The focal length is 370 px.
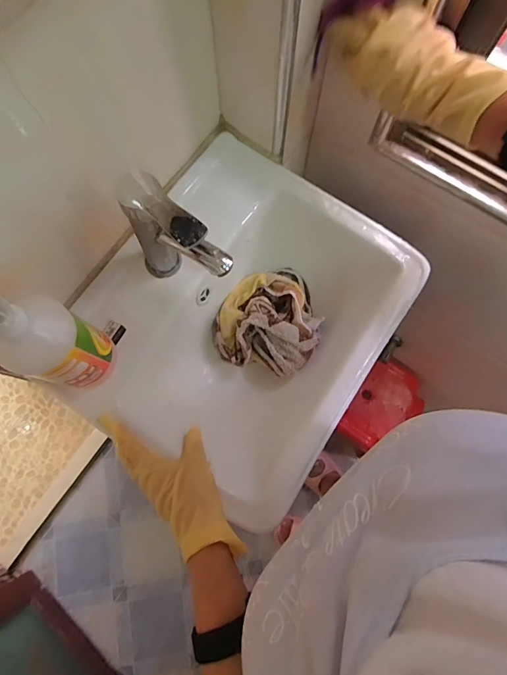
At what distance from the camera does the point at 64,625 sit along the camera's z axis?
1144 millimetres

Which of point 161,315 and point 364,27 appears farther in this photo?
point 161,315

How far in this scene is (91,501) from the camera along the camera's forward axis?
1.266 metres

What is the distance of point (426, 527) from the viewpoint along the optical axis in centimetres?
21.1

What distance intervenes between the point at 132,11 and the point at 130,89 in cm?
6.4

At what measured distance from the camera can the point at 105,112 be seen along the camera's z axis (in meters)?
0.376

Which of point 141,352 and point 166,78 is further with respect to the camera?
point 141,352

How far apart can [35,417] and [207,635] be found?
4.425ft

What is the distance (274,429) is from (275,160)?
40.0cm

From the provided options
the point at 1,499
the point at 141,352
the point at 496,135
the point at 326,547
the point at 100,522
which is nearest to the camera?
the point at 326,547

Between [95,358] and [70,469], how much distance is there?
1.135m

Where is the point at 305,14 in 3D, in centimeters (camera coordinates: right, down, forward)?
(5.2, -32.1, 37.2)

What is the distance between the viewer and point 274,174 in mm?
549

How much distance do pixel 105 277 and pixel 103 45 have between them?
0.802 ft

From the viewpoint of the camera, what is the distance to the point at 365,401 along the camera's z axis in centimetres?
111.3

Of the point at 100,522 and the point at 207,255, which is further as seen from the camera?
the point at 100,522

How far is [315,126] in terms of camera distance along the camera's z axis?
602 mm

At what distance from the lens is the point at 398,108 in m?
0.387

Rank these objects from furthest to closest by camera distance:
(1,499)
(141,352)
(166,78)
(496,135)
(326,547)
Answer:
(1,499) > (141,352) > (166,78) > (496,135) > (326,547)

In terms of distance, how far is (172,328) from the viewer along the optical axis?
20.65 inches

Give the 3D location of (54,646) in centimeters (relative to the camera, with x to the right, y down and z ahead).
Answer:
(-56.8, 88.1, 106.7)

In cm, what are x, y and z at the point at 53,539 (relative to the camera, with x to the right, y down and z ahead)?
(-68.4, 69.1, 128.1)

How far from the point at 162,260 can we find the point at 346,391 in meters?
0.283
